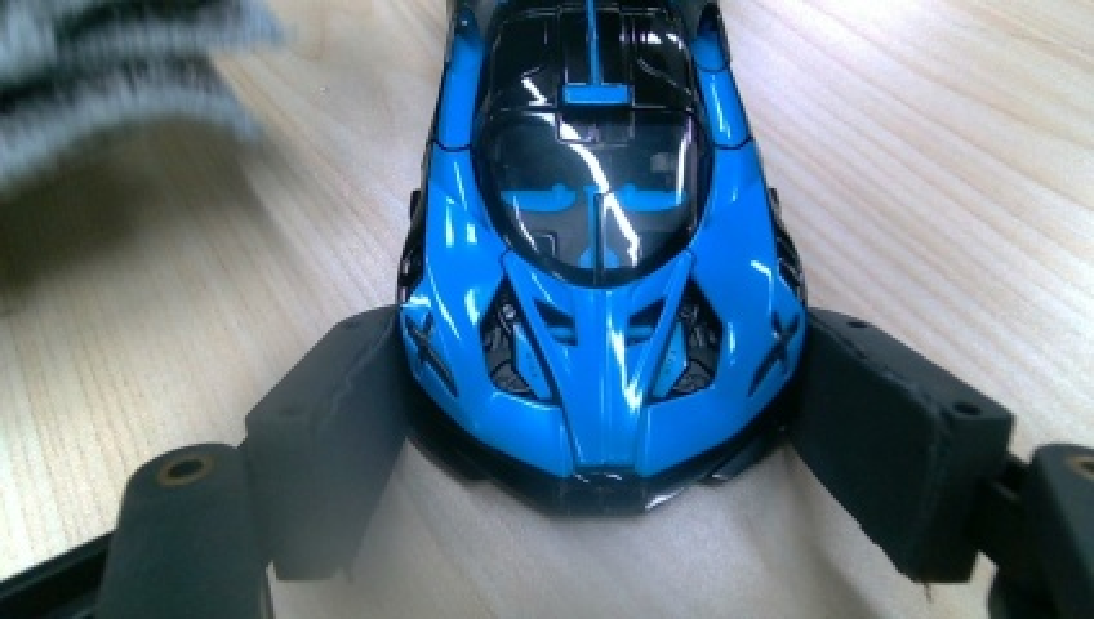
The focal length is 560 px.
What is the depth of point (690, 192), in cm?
8.9
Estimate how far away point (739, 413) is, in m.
0.076
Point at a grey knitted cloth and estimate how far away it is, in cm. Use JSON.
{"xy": [104, 58], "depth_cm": 9.0}
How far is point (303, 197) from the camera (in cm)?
13.3
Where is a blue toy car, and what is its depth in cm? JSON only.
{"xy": [602, 282], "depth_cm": 8.3}
